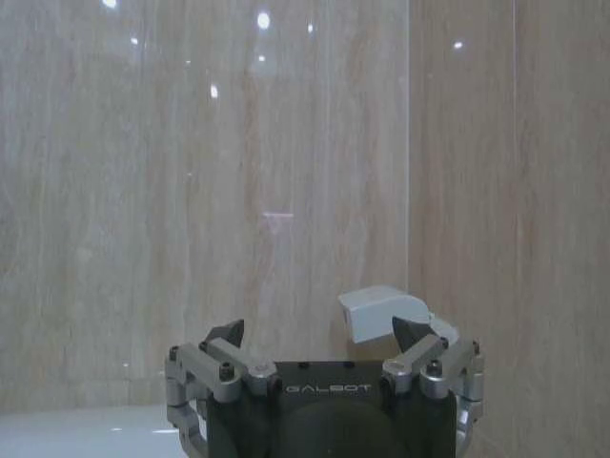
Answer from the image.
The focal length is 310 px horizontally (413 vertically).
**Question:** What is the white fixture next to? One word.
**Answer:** Wall

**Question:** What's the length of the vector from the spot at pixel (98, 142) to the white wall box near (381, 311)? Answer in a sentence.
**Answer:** The segment joining the spot at pixel (98, 142) and the white wall box near (381, 311) has a length of 44.5 centimetres.

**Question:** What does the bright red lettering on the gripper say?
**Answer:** It's grey, not red, and says GALBOT.

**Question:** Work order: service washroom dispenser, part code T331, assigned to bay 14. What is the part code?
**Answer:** The part code is T331.

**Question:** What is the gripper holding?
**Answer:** The gripper isn't holding anything.

